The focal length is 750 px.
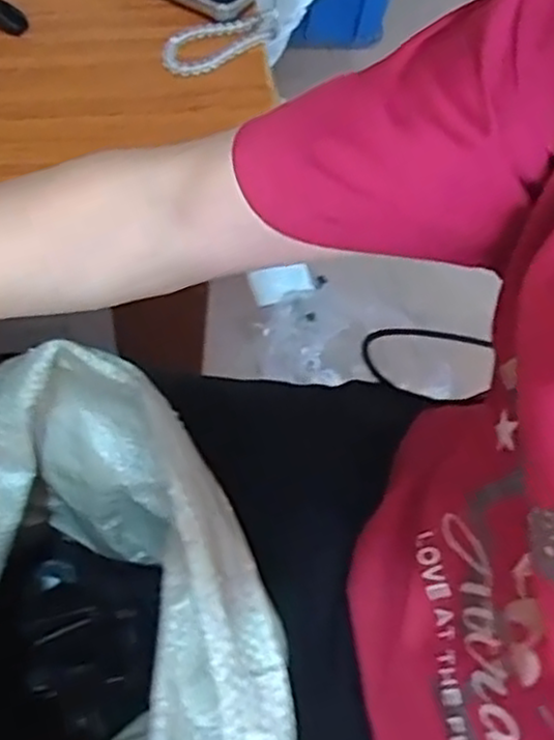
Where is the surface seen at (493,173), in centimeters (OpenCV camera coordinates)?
(6.9, -6.6, 25.4)

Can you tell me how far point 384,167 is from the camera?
0.859 ft

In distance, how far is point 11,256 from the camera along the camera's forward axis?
313 millimetres

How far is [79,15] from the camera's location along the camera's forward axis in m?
0.486

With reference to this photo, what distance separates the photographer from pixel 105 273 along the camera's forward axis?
325 millimetres

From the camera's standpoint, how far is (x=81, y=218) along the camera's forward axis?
30.8 centimetres

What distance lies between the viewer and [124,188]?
309 mm

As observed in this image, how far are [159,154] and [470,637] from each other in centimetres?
25.0

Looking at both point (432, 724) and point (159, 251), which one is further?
point (432, 724)

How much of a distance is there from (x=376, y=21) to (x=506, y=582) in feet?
4.085

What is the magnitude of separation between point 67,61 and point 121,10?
0.205ft

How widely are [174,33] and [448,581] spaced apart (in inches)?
14.62

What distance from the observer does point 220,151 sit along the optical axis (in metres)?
0.311

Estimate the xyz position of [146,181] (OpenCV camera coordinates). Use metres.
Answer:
(-0.058, -0.082, 0.310)

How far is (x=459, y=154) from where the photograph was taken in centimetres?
25.2

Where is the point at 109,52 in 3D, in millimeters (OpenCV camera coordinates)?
(-114, -214, 471)

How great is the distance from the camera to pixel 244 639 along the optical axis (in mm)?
357

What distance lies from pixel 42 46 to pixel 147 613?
1.376 feet

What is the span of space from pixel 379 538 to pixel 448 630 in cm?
5.8
